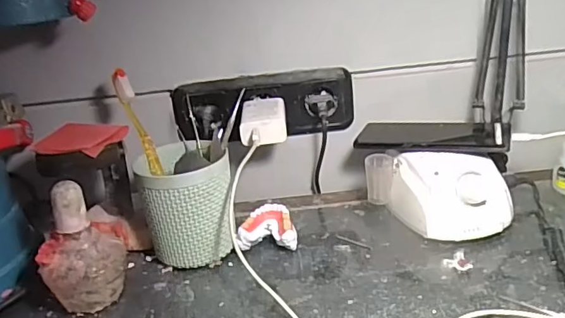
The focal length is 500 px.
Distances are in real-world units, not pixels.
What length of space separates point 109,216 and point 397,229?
32.3cm

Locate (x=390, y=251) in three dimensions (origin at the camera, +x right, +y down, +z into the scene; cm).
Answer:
(11.1, 9.4, 51.3)

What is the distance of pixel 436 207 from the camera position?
0.510m

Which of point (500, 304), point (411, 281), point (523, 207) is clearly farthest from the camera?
point (523, 207)

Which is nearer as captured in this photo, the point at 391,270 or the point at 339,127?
the point at 391,270

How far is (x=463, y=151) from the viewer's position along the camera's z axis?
53.1 centimetres

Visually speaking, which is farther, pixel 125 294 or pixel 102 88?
pixel 102 88

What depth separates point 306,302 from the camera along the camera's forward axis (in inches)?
17.68

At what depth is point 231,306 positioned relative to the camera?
0.455m

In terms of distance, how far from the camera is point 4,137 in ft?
1.507

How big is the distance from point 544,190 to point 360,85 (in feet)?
0.834

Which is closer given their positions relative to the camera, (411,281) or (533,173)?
(411,281)

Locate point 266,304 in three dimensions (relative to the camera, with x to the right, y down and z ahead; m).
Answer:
(-0.014, 0.130, 0.451)

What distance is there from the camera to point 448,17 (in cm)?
60.7

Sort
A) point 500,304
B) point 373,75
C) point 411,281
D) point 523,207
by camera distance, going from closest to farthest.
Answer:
point 500,304 < point 411,281 < point 523,207 < point 373,75

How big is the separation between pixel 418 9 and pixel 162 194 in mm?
377

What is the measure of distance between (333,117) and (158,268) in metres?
0.274

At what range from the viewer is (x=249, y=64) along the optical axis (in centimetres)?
62.1

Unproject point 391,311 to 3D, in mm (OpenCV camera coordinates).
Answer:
(93, 130, 430)

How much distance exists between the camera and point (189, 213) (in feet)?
1.595

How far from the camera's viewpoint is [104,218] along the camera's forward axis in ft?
1.856

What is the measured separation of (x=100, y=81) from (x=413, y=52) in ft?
1.259

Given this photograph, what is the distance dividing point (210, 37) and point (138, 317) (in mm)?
354
